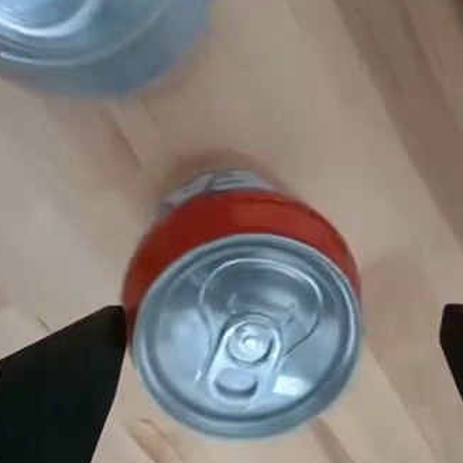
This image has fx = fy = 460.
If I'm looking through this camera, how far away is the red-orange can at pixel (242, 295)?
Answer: 10.7 centimetres
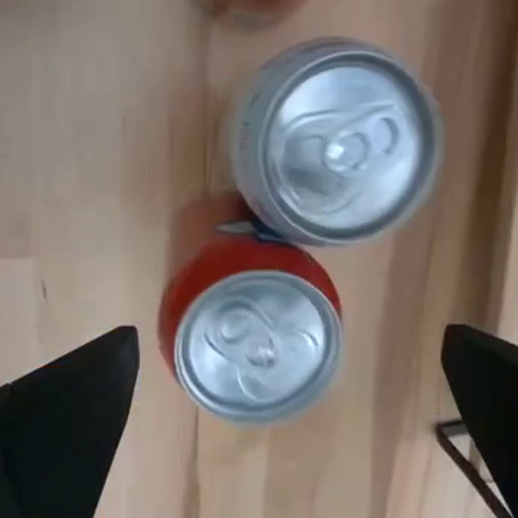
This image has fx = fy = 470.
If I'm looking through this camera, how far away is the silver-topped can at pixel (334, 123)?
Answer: 13.3 centimetres
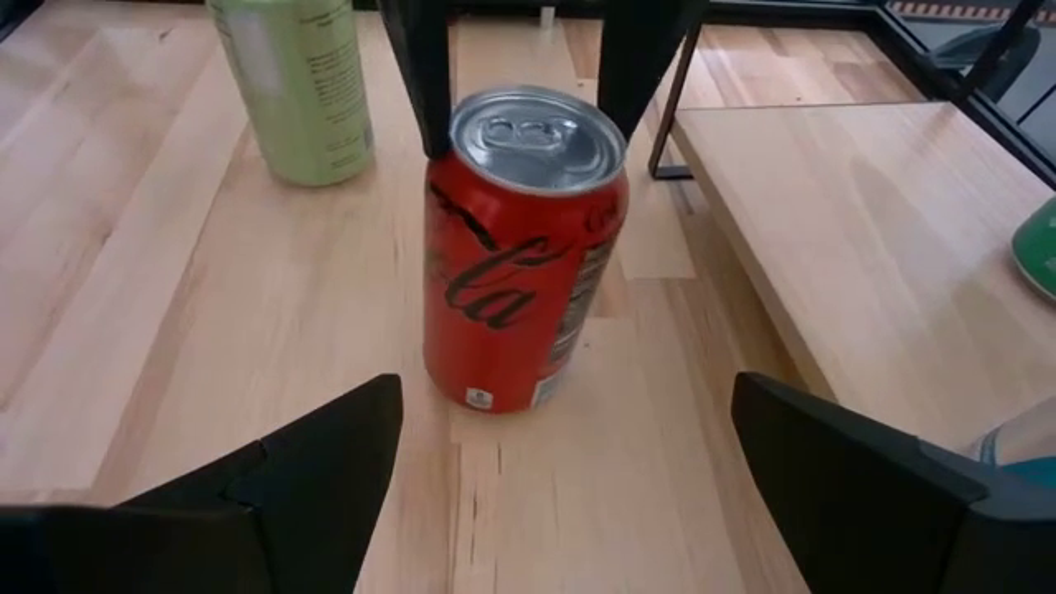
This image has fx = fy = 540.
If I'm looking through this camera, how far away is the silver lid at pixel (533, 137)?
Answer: 16.2 centimetres
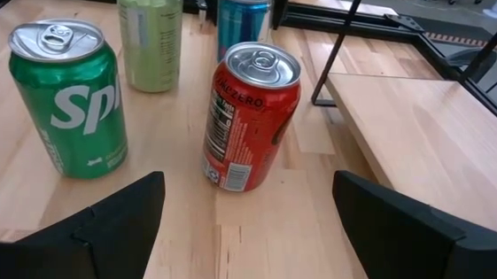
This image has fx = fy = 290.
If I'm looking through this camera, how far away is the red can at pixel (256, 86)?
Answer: 18.3 centimetres
